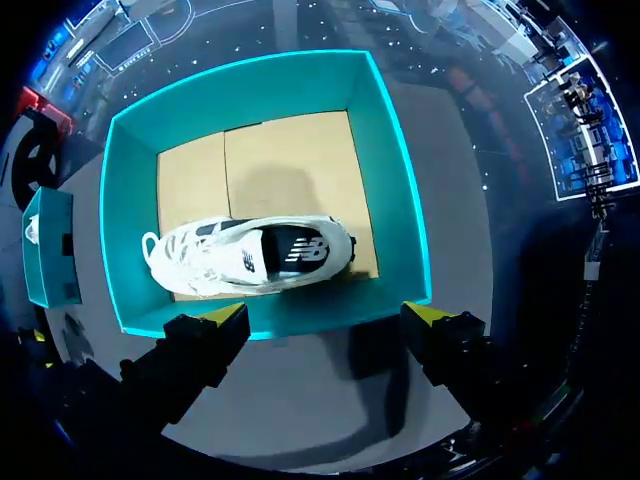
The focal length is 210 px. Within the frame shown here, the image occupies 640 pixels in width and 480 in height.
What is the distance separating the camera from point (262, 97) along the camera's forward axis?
0.810ft

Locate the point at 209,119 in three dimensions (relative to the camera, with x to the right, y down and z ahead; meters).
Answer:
(-0.176, -0.169, 0.257)

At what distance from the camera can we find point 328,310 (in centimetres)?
20.9

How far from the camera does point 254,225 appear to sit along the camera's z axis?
0.21 meters

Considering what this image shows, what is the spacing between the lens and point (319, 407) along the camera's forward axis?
0.992ft

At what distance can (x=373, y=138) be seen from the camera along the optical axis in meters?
0.24

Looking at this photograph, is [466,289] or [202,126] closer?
[202,126]

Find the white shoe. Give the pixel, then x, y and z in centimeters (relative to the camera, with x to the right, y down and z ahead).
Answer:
(251,258), at (-7.1, 2.7, 19.6)

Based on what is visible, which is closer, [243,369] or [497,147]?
[243,369]

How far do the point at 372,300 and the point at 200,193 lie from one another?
0.29 m

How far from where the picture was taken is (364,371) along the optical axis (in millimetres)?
315

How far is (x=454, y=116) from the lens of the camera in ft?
1.18

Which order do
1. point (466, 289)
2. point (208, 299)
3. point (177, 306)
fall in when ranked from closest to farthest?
point (177, 306) < point (208, 299) < point (466, 289)

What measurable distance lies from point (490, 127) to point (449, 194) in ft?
0.92

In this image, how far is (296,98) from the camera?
267 mm

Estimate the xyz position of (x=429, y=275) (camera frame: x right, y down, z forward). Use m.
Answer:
(0.101, 0.043, 0.184)

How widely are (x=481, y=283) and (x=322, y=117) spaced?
1.475 feet

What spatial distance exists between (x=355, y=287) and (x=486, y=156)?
42.6 centimetres
